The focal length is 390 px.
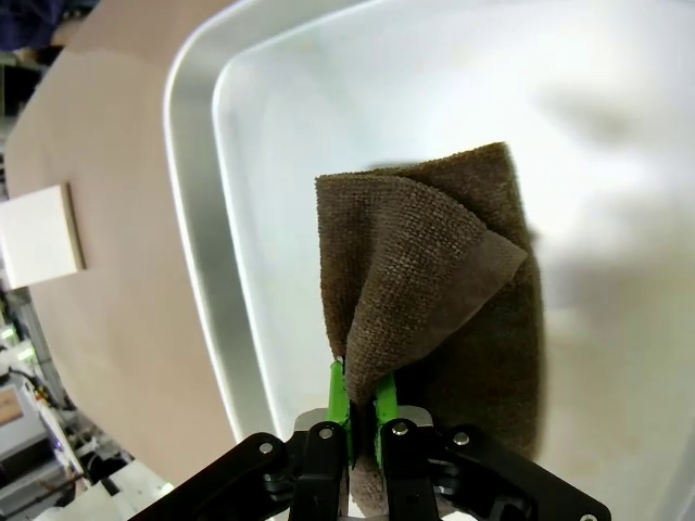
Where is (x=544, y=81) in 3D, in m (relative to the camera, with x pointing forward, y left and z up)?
(0.122, -0.072, 0.068)

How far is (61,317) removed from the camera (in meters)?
0.54

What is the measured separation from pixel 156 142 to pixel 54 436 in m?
2.52

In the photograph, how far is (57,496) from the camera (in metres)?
1.67

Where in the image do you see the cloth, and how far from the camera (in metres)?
(434,271), 0.117 metres

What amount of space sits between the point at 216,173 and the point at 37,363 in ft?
6.75

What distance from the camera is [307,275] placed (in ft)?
0.68

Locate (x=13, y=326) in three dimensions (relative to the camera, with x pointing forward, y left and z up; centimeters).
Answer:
(174.5, 199.3, -34.7)

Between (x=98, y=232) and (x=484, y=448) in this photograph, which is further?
(x=98, y=232)

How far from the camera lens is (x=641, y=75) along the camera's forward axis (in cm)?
10.1

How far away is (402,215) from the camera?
0.385 feet

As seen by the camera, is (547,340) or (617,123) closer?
(617,123)

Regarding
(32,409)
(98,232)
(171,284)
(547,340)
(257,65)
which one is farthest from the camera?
(32,409)

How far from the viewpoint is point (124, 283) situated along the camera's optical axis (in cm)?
34.4

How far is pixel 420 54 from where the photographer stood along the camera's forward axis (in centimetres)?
14.3

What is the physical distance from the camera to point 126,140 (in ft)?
0.91

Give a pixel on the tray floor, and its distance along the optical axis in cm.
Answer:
(326, 98), 17.2 cm

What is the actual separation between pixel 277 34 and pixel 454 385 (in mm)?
181

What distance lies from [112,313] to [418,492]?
41.4cm
